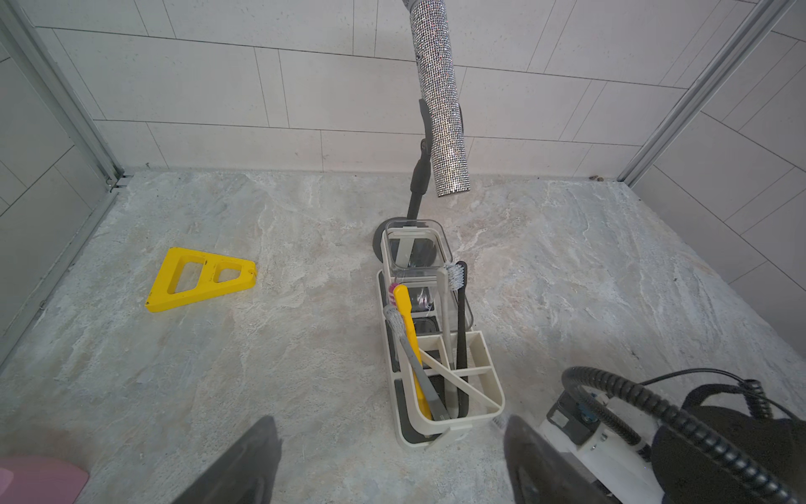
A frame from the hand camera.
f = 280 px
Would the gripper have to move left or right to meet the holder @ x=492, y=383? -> Right.
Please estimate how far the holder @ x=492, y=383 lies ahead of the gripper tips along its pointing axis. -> 11.5 centimetres.
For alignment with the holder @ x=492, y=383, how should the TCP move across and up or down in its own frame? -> Right 8.9 centimetres / down 11.2 centimetres.
